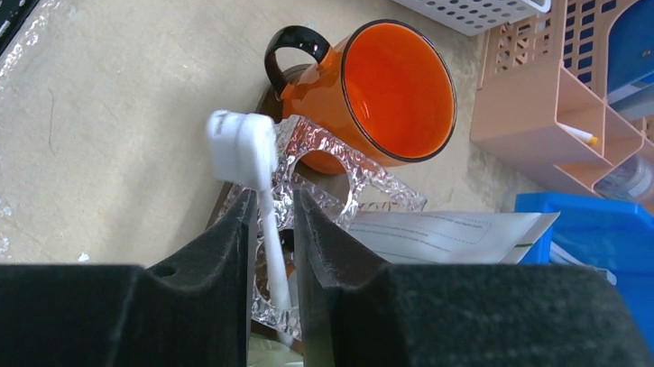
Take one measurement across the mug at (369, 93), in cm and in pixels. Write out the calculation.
Actual size ≈ 11.3 cm
Edges: (281, 100), (453, 88)
Size in pixels = √((453 − 281)² + (100 − 88)²) = 172 px
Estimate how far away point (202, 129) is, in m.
0.290
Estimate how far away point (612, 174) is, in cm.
44.1
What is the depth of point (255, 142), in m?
0.156
